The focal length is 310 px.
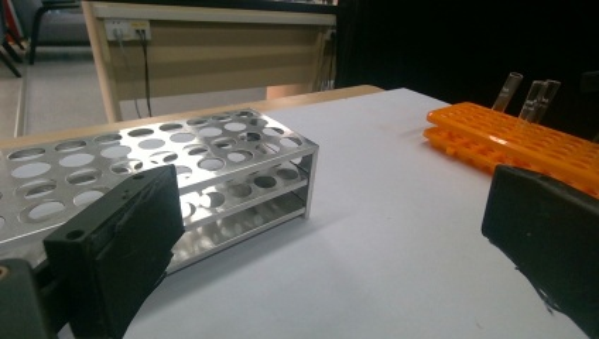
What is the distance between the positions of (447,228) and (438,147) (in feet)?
0.607

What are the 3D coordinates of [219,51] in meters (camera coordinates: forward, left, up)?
(1.604, 0.418, 0.618)

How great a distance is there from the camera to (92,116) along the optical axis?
2069 millimetres

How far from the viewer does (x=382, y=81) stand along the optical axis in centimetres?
156.4

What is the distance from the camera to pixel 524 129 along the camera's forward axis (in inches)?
16.16

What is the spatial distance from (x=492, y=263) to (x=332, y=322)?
156mm

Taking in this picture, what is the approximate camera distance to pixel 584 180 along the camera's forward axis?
314 mm

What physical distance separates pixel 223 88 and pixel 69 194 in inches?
64.95

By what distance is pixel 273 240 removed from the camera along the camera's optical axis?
0.838 feet

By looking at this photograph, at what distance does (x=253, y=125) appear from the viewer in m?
0.274

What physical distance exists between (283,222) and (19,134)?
2.211 meters

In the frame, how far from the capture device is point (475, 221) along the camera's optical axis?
1.008ft

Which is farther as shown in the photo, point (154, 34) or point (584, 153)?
point (154, 34)

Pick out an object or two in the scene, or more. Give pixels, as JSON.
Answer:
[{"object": "metal rack", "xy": [184, 175]}]

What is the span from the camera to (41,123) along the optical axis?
192.4cm

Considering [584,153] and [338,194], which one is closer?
[338,194]

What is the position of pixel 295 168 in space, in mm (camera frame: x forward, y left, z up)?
(271, 3, 1)
